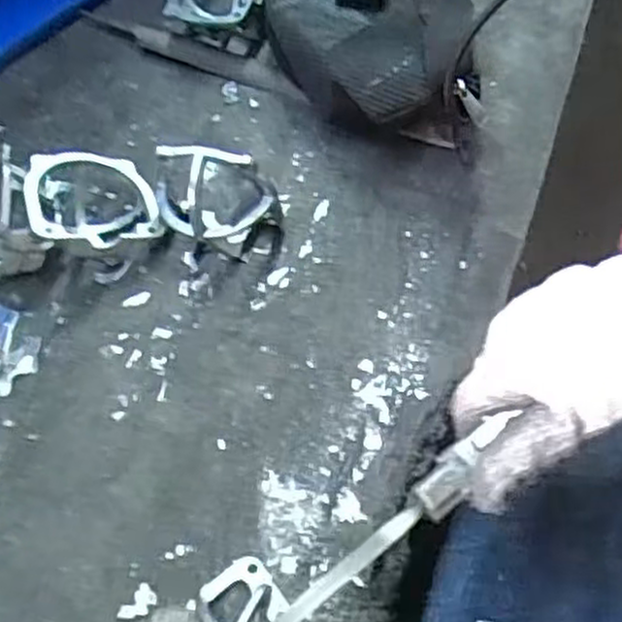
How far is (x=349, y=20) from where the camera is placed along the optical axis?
56.1 centimetres

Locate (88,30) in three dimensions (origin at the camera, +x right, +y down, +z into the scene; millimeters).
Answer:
(-193, -245, 671)

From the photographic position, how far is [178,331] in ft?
1.709

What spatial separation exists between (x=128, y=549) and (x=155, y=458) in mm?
52

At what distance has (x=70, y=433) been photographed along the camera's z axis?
49.8 centimetres

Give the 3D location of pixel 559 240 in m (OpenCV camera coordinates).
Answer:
(0.557, -0.158, 1.666)

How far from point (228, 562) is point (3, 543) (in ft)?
0.426

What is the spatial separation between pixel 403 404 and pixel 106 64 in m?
0.397

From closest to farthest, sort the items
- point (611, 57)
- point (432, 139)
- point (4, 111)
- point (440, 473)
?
point (440, 473)
point (432, 139)
point (4, 111)
point (611, 57)

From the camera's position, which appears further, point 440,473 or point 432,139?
point 432,139

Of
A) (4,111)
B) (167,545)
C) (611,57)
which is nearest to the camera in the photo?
(167,545)

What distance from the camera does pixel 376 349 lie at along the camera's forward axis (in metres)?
0.502

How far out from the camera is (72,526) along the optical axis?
47.1 cm

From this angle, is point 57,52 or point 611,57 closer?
point 57,52

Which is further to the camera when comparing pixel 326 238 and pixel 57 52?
pixel 57 52

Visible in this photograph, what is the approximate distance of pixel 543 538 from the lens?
1.629 ft

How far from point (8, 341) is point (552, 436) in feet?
1.174

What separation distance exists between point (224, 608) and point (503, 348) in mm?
209

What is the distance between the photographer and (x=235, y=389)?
1.644ft

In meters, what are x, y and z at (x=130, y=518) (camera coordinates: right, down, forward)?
(-0.103, 0.119, 0.470)

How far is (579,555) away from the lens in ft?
1.592

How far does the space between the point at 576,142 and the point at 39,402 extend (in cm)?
132.7

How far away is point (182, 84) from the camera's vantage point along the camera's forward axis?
63.3cm
